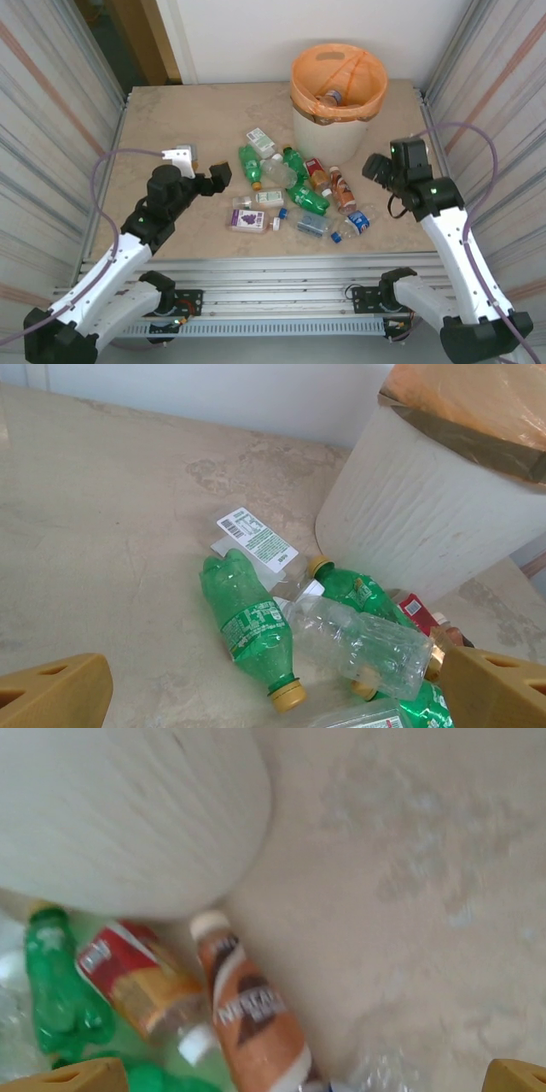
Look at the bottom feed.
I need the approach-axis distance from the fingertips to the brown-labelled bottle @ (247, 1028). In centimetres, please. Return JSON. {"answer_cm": 14.5}
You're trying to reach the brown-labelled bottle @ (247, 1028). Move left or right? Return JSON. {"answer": "left"}
